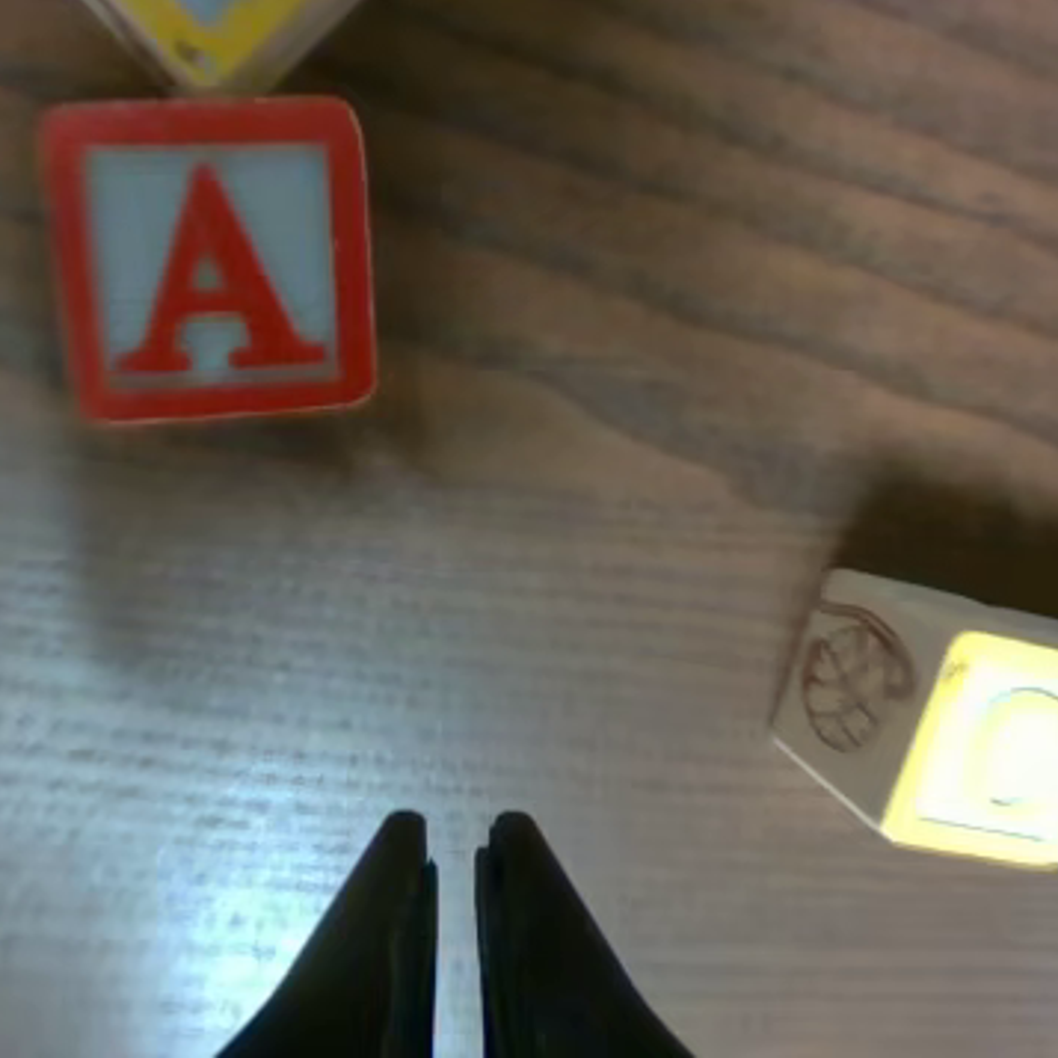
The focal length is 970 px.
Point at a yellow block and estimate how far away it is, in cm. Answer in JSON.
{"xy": [1023, 700], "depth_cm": 12.6}
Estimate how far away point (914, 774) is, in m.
0.13
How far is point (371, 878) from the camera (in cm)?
7.7
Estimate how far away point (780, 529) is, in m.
0.15
